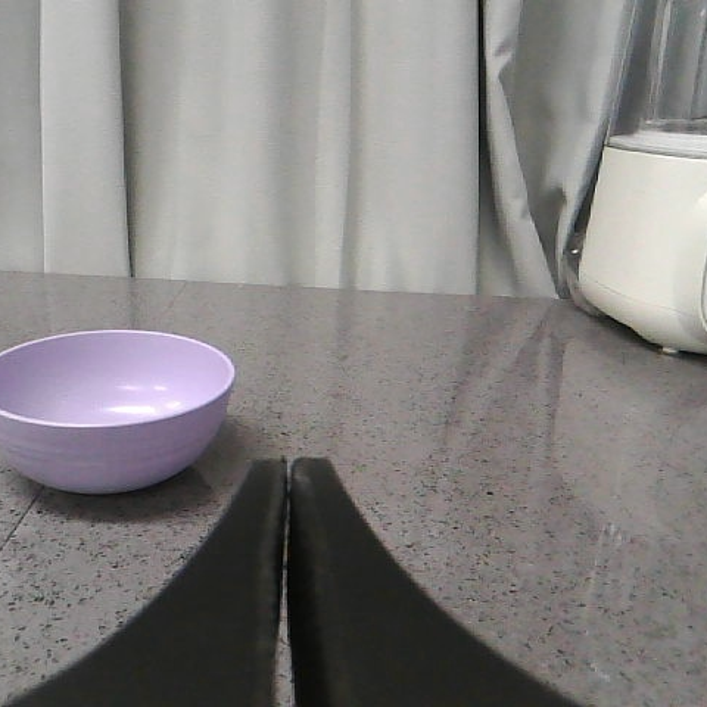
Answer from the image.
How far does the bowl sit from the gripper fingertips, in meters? 0.338 m
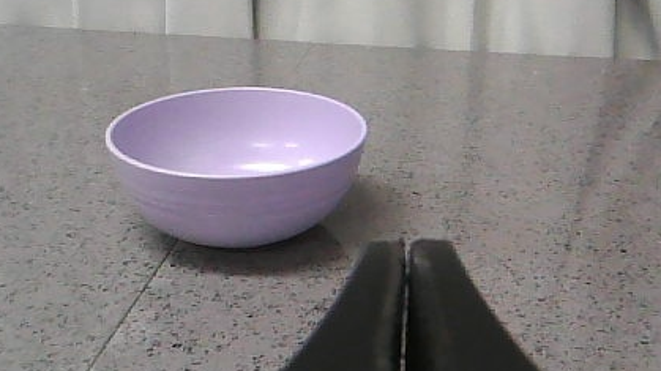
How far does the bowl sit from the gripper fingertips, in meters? 0.362 m
